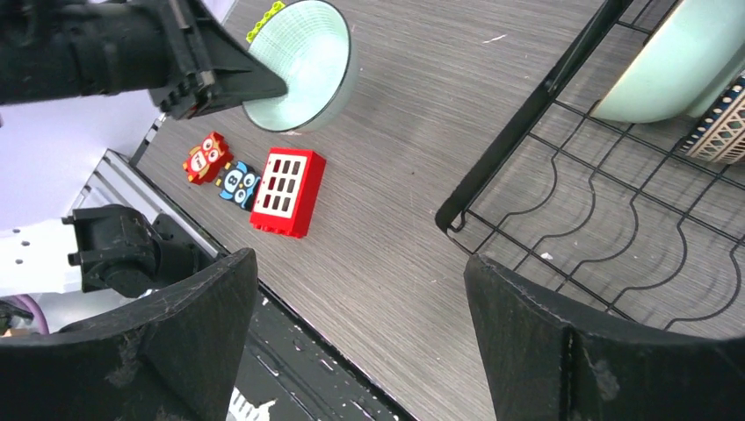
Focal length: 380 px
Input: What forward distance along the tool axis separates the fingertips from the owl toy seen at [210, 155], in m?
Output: 0.316
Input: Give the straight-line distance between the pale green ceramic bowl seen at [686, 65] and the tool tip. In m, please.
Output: 0.250
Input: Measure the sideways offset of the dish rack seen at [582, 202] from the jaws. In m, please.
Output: right 0.193
